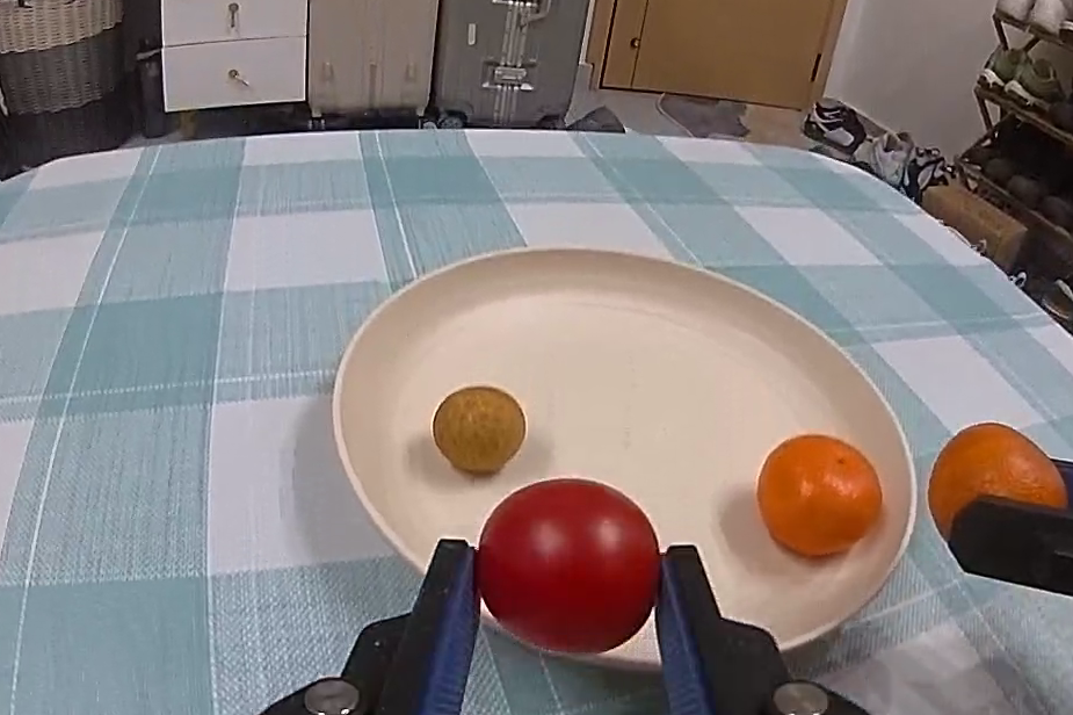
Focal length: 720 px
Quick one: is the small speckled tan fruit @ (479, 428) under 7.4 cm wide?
Yes
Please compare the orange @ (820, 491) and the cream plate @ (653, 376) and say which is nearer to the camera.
The orange
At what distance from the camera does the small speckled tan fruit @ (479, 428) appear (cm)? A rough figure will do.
Approximately 25 cm
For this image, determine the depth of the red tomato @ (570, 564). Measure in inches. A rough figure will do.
Approximately 4 in
